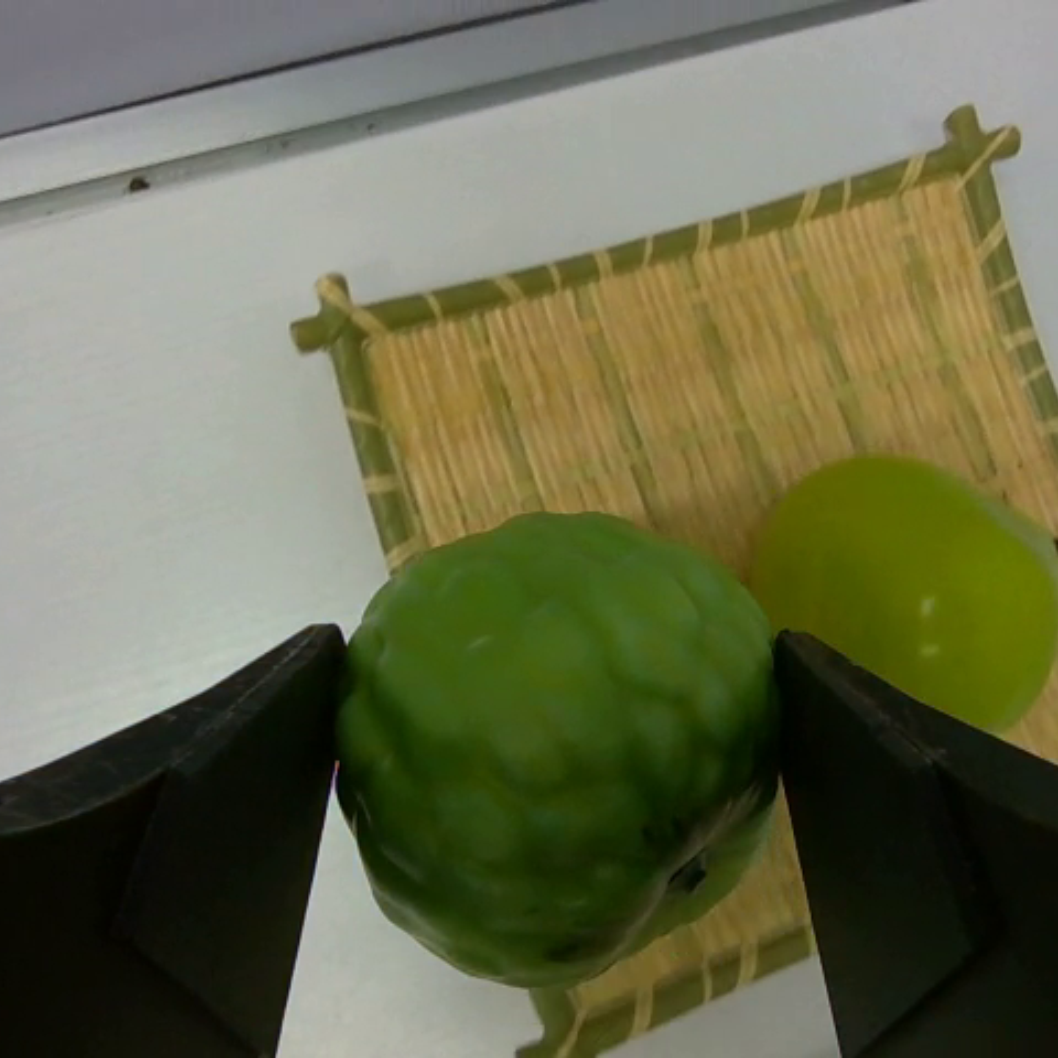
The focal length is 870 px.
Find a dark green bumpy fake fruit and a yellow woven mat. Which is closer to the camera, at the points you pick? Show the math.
Dark green bumpy fake fruit: at (545, 706), depth ≈ 10.8 cm
Yellow woven mat: at (697, 375), depth ≈ 26.0 cm
Depths: 10.8 < 26.0
Closer to the camera: dark green bumpy fake fruit
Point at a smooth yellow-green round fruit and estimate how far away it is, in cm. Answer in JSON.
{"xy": [911, 583], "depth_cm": 19.4}
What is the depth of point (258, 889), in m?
0.106
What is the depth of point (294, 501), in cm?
24.8
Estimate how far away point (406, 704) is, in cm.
11.6
